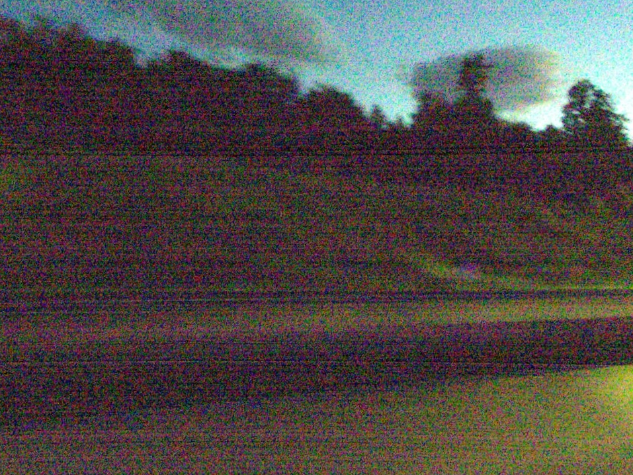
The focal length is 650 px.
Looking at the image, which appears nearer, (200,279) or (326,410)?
(326,410)

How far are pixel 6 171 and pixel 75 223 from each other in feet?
15.0

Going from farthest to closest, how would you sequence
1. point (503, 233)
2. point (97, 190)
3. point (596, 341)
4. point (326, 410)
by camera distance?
point (503, 233) > point (97, 190) > point (596, 341) > point (326, 410)

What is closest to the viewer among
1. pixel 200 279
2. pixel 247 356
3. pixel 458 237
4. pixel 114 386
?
pixel 114 386

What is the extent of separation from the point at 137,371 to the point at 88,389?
1.63ft

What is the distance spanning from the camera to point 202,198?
32.5 meters

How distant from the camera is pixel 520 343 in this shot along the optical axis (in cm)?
664

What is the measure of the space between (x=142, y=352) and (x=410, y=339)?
2511 millimetres

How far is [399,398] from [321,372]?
1414mm

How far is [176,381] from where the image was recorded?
4.12 m

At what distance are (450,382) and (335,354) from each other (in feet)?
3.77

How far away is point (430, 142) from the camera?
81805 mm

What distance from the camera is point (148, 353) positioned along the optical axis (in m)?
4.35

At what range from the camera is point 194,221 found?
30.2 m

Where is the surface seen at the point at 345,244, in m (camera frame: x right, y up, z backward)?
(1.41, -0.35, -33.91)

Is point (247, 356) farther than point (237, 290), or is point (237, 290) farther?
point (237, 290)

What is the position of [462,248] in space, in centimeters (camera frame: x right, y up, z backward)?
(839, -64, -3966)

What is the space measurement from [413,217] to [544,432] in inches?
1461

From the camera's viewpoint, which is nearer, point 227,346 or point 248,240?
point 227,346

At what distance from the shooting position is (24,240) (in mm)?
23834

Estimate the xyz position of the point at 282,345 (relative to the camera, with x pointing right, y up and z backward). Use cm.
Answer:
(-27, -80, -501)

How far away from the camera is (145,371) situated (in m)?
4.15

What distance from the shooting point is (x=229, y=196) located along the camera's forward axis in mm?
33951
